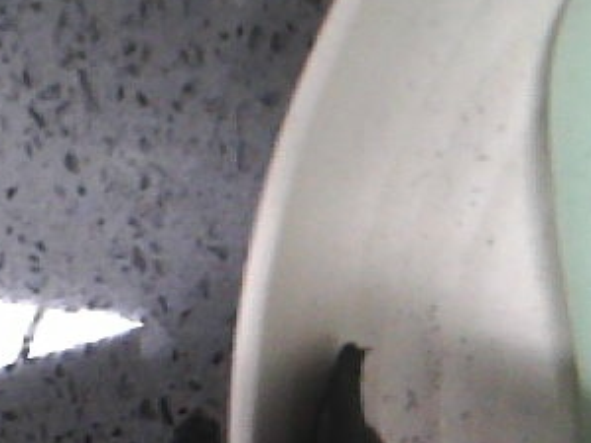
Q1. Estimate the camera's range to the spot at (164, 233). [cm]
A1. 13.4 centimeters

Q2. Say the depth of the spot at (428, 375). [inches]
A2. 5.5 inches

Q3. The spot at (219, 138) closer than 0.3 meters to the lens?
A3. yes

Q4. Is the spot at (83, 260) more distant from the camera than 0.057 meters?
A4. yes

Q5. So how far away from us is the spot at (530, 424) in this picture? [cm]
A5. 14.2 centimeters

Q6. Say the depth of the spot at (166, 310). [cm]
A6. 13.5 centimeters

